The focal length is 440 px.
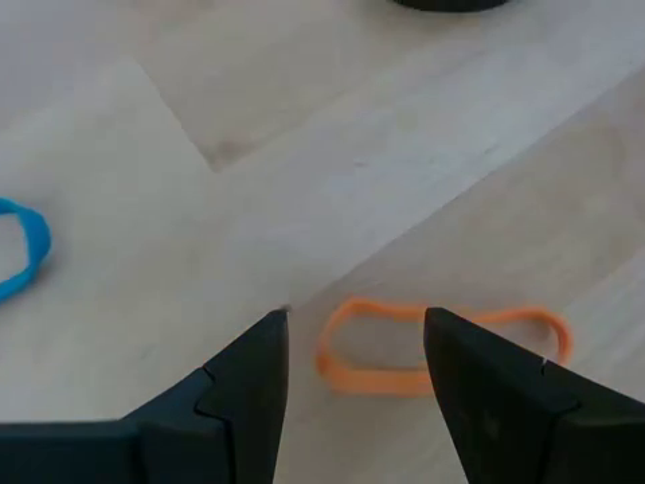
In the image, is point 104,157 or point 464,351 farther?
point 104,157

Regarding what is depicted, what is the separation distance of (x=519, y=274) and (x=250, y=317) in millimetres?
81

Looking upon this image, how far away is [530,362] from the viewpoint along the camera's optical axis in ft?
0.24

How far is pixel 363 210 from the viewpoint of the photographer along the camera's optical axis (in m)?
0.13

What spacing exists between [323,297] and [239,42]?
8.2 centimetres

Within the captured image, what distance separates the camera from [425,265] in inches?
5.08

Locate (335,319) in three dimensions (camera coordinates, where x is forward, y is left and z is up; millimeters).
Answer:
(124, -4, -22)

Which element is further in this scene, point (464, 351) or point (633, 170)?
point (633, 170)

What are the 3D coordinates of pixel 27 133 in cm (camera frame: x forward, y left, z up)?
(12.4, 8.6, 3.1)

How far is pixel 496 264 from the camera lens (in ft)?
0.43

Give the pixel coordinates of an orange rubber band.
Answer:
(389, 382)

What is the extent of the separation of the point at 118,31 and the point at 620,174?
0.16 meters

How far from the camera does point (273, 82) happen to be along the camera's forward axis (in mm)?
132

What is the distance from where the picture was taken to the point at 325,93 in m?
0.13

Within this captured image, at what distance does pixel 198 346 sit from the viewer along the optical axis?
0.394ft

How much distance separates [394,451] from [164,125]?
0.376 ft

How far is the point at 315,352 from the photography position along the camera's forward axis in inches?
4.83
